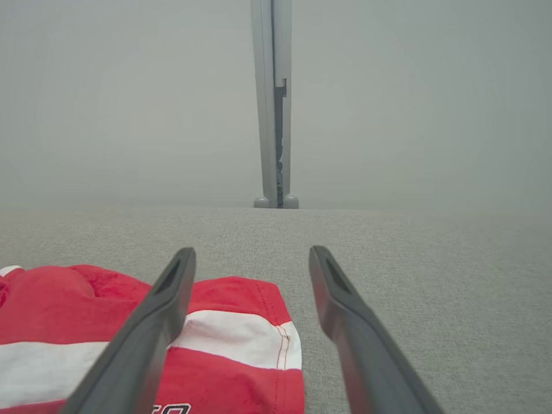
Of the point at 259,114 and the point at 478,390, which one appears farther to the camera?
the point at 259,114

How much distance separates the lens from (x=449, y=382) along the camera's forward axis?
0.623 ft

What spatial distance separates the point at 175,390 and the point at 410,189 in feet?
2.192

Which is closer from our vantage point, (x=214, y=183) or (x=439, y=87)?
(x=439, y=87)

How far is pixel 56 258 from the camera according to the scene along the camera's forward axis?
0.306m

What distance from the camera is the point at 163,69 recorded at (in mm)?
594

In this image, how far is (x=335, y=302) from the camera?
8.0cm

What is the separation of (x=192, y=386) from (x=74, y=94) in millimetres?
724

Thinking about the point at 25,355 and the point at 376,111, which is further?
the point at 376,111

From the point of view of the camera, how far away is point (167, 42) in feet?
1.871

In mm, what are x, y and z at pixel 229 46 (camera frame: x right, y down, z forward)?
(-92, -313, 570)

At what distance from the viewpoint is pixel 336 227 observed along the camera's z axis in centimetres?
36.6

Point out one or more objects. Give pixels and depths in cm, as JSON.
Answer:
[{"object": "hem", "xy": [292, 339], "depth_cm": 21.2}]

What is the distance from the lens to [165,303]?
0.245ft

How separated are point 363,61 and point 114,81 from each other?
51.8cm

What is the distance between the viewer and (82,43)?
575 millimetres

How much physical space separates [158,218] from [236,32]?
394 millimetres

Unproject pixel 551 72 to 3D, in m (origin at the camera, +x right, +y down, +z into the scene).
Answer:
(0.499, -0.243, 0.554)
